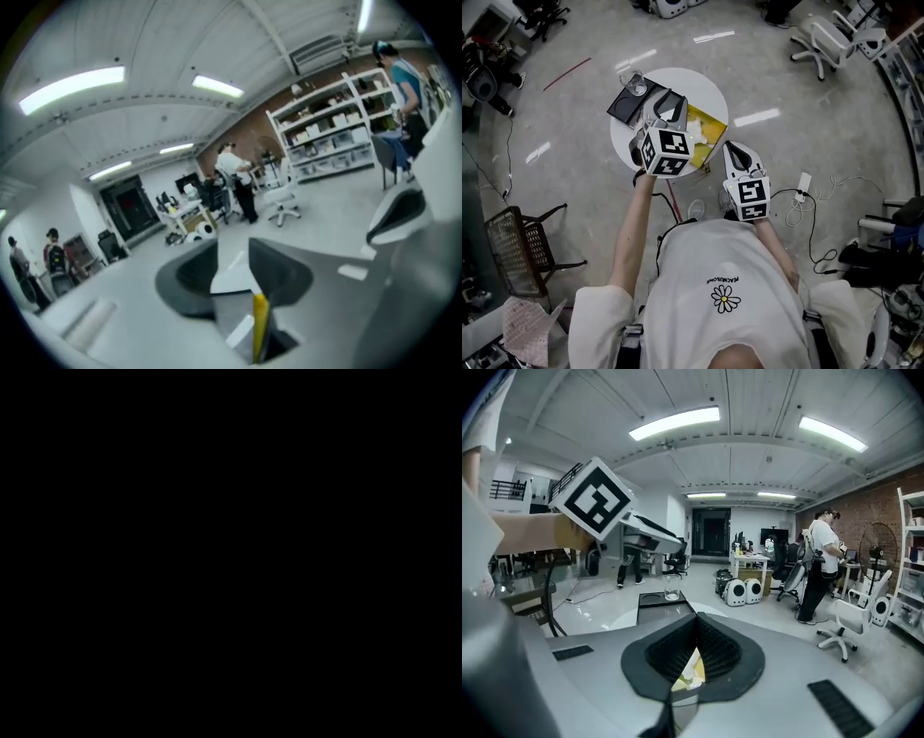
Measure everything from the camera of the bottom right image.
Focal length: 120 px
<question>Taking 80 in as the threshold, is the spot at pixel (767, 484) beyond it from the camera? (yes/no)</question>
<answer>yes</answer>
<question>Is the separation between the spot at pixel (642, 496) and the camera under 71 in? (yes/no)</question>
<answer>no</answer>
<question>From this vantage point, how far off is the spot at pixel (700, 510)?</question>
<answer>approximately 485.6 cm</answer>
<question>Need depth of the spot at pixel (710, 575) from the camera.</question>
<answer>approximately 321.9 cm</answer>
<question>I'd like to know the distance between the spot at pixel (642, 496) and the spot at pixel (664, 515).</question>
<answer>approximately 105.7 cm</answer>
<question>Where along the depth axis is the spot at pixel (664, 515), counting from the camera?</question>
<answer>approximately 317.5 cm</answer>
